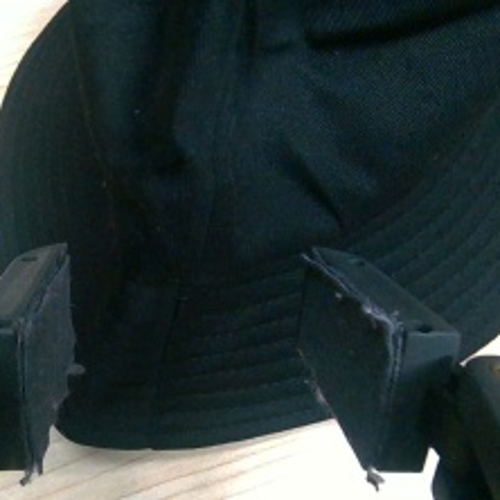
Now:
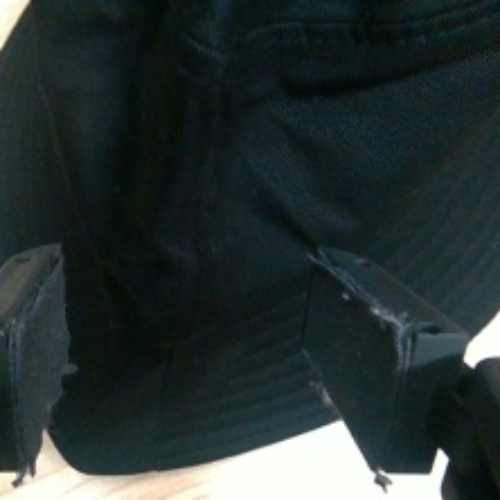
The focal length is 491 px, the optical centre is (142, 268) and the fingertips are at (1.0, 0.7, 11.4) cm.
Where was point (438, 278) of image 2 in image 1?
[465, 263]
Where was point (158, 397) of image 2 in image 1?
[159, 361]
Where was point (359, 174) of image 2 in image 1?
[381, 133]
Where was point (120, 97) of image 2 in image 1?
[146, 31]
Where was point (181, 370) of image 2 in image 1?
[184, 332]
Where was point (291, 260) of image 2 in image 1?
[308, 221]
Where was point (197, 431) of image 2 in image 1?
[197, 408]
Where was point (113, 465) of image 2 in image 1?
[110, 436]
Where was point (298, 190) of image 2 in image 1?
[318, 146]
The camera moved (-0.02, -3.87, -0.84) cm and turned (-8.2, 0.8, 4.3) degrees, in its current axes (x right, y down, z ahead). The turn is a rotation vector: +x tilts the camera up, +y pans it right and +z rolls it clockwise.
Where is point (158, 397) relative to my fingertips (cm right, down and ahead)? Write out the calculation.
Same point in image 1: (159, 361)
Lens distortion: small
Without the rotation = (159, 361) rotated by (8.2, -0.8, -4.3) degrees = (156, 288)
Disparity in y = 288 - 397 = -109 px
Pixels from centre = 288 - 268 = 20 px
Depth = (focal length · move down - pixels from centre · move ahead) / disparity = (491 · (-3.87) - 20 · (-0.84)) / (-109) = (-1900.17 - (-16.8)) / (-109) = -1883.37 / (-109) = 17.3 cm
Right of the camera = (x - centre x) · depth / focal length = (158 - 142) · 17.3 / 491 = 0.6 cm
Down from the camera = (y - centre y) · depth / focal length = (397 - 268) · 17.3 / 491 = 4.5 cm
From the fingertips = (right, down, depth) - fingertips = (0.6, 4.5, 17.3) - (1.0, 0.7, 11.4) = (-0.4, 3.8, 5.9) cm
Would the fingertips close on that exact spot? no
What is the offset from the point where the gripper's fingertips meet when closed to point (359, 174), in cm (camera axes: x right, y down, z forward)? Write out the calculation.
Same point in image 1: (381, 133)
Lens distortion: small
Without the rotation = (381, 133) rotated by (8.2, -0.8, -4.3) degrees = (371, 36)
Disparity in y = 36 - 174 = -138 px
Pixels from centre = 36 - 268 = -232 px
Depth = (focal length · move down - pixels from centre · move ahead) / disparity = (491 · (-3.87) - (-232) · (-0.84)) / (-138) = (-1900.17 - 194.88) / (-138) = -2095.05 / (-138) = 15.2 cm
Right of the camera = (x - centre x) · depth / focal length = (359 - 142) · 15.2 / 491 = 6.7 cm
Down from the camera = (y - centre y) · depth / focal length = (174 - 268) · 15.2 / 491 = -2.9 cm
From the fingertips = (right, down, depth) - fingertips = (6.7, -2.9, 15.2) - (1.0, 0.7, 11.4) = (5.7, -3.6, 3.8) cm
Would the fingertips close on that exact spot? no
